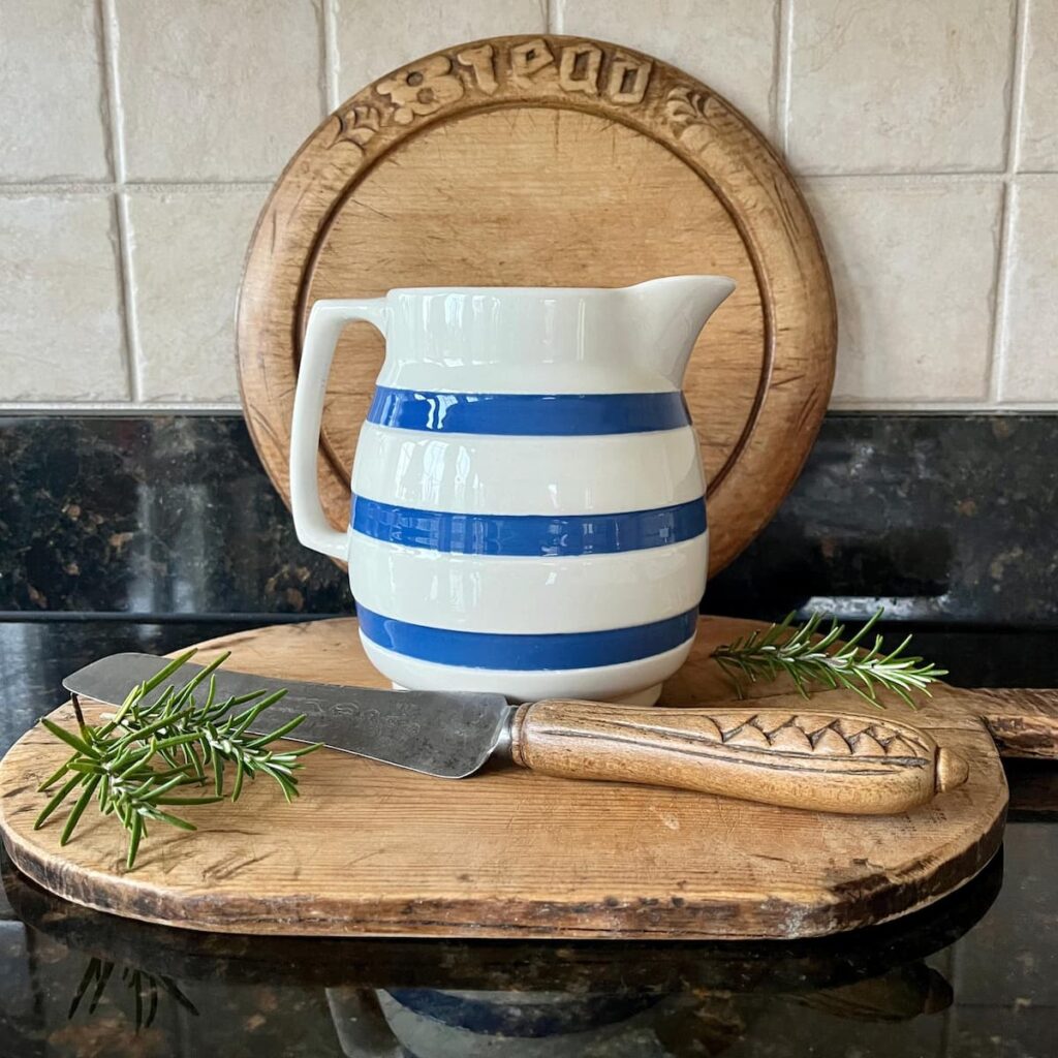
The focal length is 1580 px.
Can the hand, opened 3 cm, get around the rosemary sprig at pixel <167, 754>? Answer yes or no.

no

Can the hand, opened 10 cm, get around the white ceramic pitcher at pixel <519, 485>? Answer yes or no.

no

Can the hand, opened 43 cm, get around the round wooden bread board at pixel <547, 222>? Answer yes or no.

yes

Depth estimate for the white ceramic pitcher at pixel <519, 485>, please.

approx. 58.3 cm

